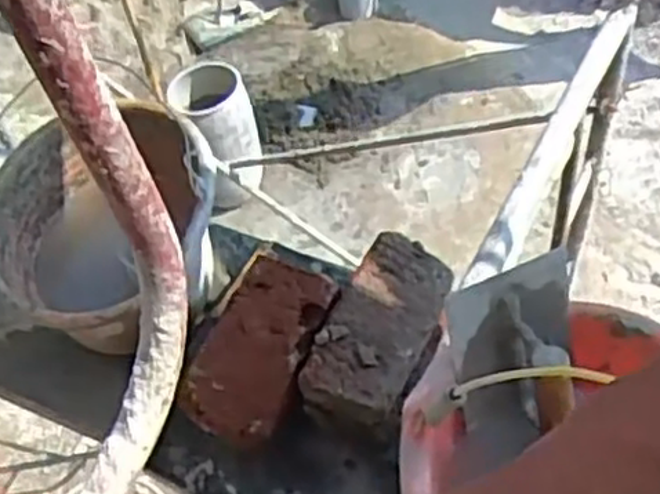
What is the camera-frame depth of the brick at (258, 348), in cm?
92.5
